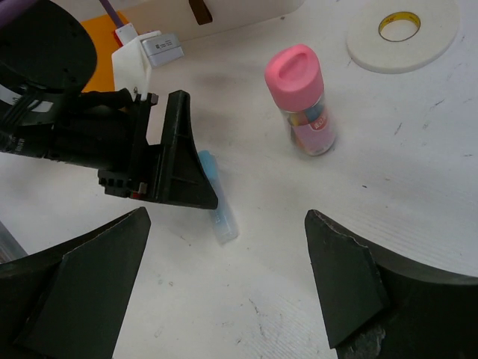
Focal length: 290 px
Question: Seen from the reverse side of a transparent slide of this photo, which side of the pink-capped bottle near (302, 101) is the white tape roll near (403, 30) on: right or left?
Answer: Left

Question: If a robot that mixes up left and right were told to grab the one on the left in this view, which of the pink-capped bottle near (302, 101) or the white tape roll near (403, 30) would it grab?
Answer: The white tape roll

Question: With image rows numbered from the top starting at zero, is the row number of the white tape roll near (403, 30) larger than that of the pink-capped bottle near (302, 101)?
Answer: No

